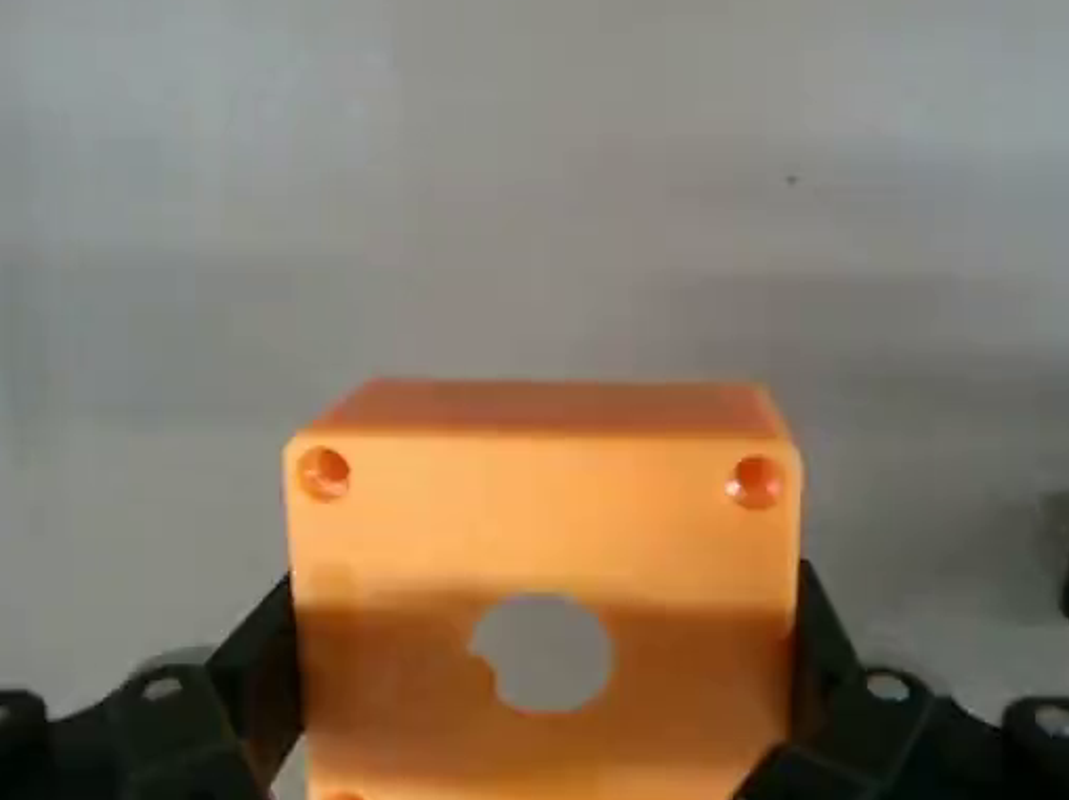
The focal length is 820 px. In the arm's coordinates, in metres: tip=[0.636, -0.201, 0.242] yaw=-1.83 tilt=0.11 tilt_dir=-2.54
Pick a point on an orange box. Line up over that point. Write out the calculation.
Orange box: at (442, 500)
Going straight down, the gripper lands at: (559, 578)
Error right in the picture ≈ -0.017 m
Error up in the picture ≈ 0.030 m
Picture right, in the arm's axes = (cos(yaw), sin(yaw)) = (cos(-1.83), sin(-1.83)) = (-0.256, -0.967)
Picture up, in the arm's axes = (-sin(yaw), cos(yaw)) = (0.967, -0.256)
Move = error right · picture right + error up · picture up = -0.017 · (-0.256, -0.967) + 0.030 · (0.967, -0.256) = (0.033, 0.009) m
Target = tip + move = (0.636, -0.201) + (0.033, 0.009) = (0.669, -0.192) m
Length of the move = √(0.033² + 0.009²) = 0.034 m
Lined up already (within 0.02 m)? 0.034 ≥ 0.02, so no
